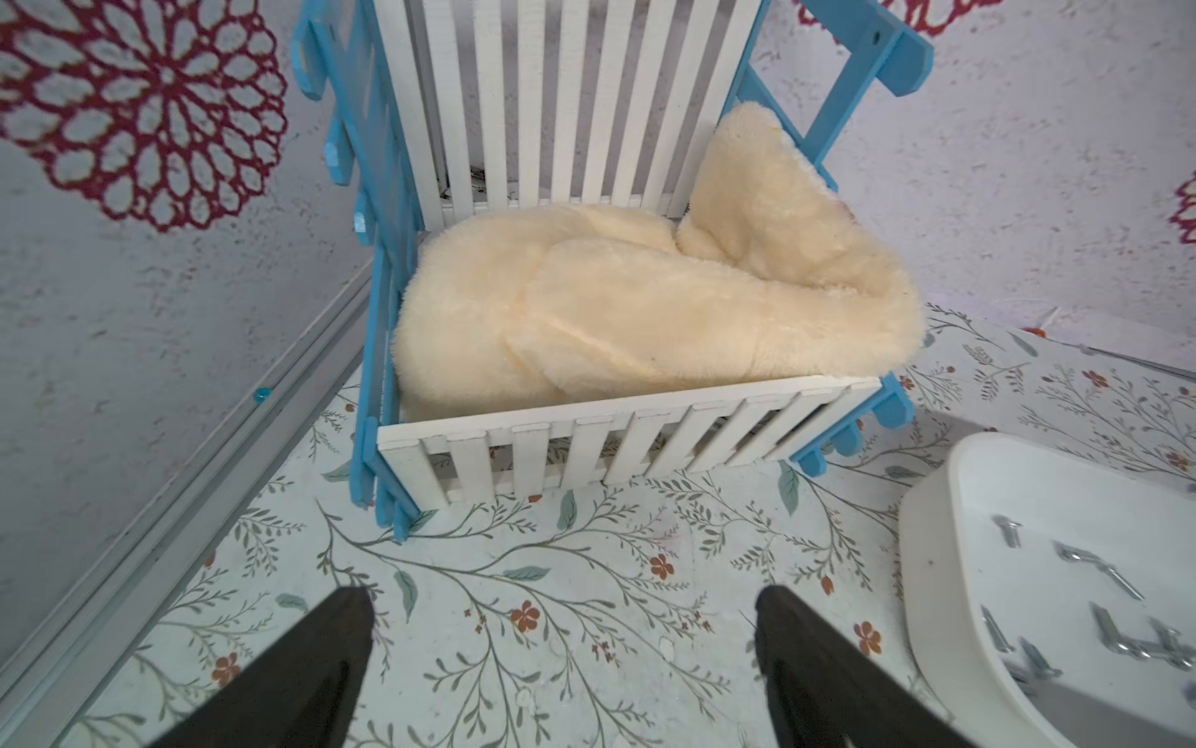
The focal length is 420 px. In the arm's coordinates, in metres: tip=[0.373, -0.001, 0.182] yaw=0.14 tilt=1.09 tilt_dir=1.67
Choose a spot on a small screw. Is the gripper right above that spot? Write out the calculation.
Small screw: at (1003, 520)
Where the gripper would land: (545, 658)
Offset right in the picture ~ 0.305 m
Offset up in the picture ~ 0.073 m
Picture right, in the arm's axes = (cos(yaw), sin(yaw)) = (cos(0.14), sin(0.14)) = (0.990, 0.140)
Picture up, in the arm's axes = (-sin(yaw), cos(yaw)) = (-0.140, 0.990)
Move = offset right * picture right + offset up * picture up = 0.305 * (0.990, 0.140) + 0.073 * (-0.140, 0.990) = (0.292, 0.115) m
Target = tip + move = (0.373, -0.001) + (0.292, 0.115) = (0.665, 0.114) m
Length of the move = sqrt(0.292**2 + 0.115**2) = 0.314 m
Lined up (within 0.02 m)? 0.314 >= 0.02, so no
